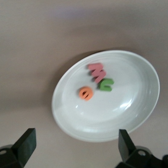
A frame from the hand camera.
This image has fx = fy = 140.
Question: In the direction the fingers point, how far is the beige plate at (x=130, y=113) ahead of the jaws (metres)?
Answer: 0.134m.

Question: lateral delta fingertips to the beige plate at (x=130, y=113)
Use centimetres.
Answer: 10.4cm right.

